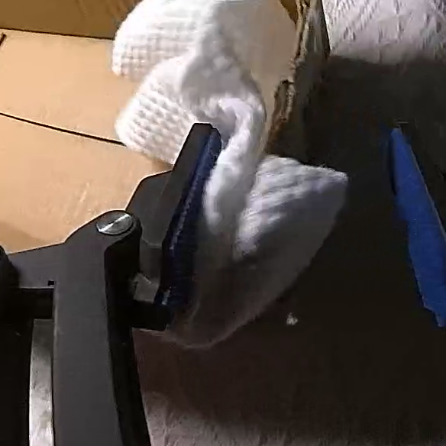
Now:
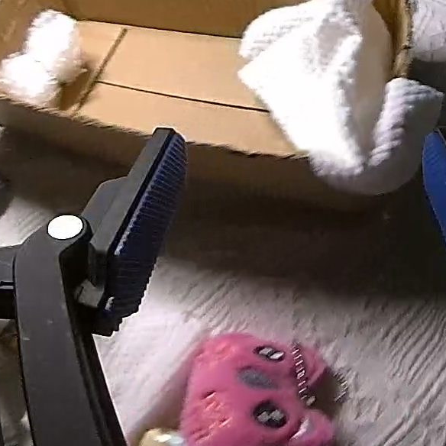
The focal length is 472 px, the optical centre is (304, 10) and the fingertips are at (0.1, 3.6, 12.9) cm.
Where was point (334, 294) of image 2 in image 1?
[218, 421]
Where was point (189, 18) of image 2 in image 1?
[62, 17]
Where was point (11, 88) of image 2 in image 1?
out of view
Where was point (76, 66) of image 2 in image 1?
out of view
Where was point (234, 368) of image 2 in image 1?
out of view
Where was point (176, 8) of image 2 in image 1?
[45, 5]
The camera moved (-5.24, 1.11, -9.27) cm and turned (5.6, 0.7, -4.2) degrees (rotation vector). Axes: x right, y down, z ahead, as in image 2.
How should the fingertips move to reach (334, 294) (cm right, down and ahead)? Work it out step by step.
Match in image 1: (218, 421)
Lens distortion: too large to triangulate
Depth ≈ 18.6 cm
Right of the camera ≈ 1.4 cm
Down from the camera ≈ 12.9 cm
Offset = (right, down, depth) - fingertips = (1.4, 12.9, 18.6) - (0.1, 3.6, 12.9) = (1.3, 9.3, 5.7) cm
Would the fingertips close on that exact spot? no
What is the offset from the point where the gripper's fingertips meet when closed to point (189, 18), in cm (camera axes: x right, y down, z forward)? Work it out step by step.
Match in image 1: (62, 17)
Lens distortion: too large to triangulate
Depth ≈ 31.4 cm
Right of the camera ≈ -7.8 cm
Down from the camera ≈ 0.6 cm
Offset = (right, down, depth) - fingertips = (-7.8, 0.6, 31.4) - (0.1, 3.6, 12.9) = (-7.9, -3.0, 18.5) cm
Would the fingertips close on that exact spot? no
